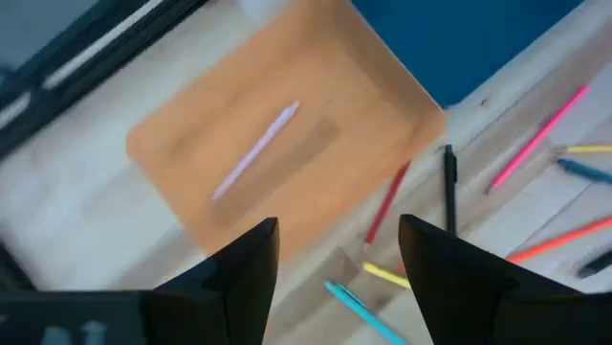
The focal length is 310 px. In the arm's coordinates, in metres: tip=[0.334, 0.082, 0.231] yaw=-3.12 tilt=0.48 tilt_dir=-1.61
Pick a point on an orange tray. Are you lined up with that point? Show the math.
Orange tray: at (191, 144)
Going straight down, the gripper lands at: (313, 220)
Offset right in the image ≈ -0.138 m
Offset up in the image ≈ 0.086 m
Image right, in the arm's axes = (cos(yaw), sin(yaw)) = (cos(-3.12), sin(-3.12)) = (-1.000, -0.022)
Image up, in the arm's axes = (-sin(yaw), cos(yaw)) = (0.022, -1.000)
Move = offset right × image right + offset up × image up = -0.138 × (-1.000, -0.022) + 0.086 × (0.022, -1.000) = (0.140, -0.083) m
New position = tip + move = (0.334, 0.082) + (0.140, -0.083) = (0.474, -0.001) m
Length of the move = √(0.140² + (-0.083)²) = 0.163 m
Lined up (within 0.02 m)? 0.163 ≥ 0.02, so no
